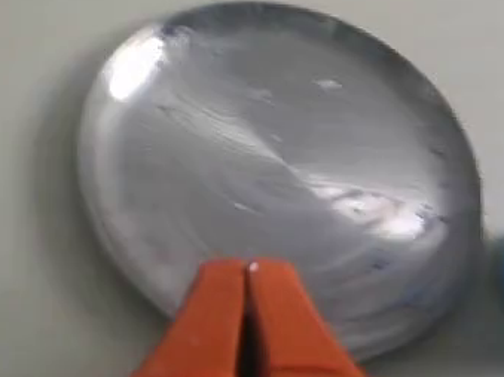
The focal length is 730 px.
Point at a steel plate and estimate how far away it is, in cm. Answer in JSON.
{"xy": [252, 129], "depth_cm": 47.1}
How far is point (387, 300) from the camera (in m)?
0.426
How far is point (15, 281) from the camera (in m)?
0.376
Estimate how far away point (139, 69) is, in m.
0.462
